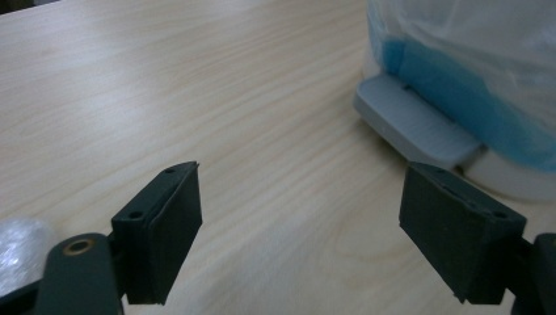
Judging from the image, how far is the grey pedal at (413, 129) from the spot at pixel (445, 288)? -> 80 millimeters.
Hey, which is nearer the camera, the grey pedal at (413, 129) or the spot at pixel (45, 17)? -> The grey pedal at (413, 129).
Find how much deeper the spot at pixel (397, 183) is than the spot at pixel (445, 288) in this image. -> 33 millimeters.
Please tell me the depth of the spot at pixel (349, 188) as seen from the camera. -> 164 millimeters.
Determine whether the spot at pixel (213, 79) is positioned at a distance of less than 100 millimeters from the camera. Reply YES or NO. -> NO.
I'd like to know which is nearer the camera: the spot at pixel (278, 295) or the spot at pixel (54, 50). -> The spot at pixel (278, 295).
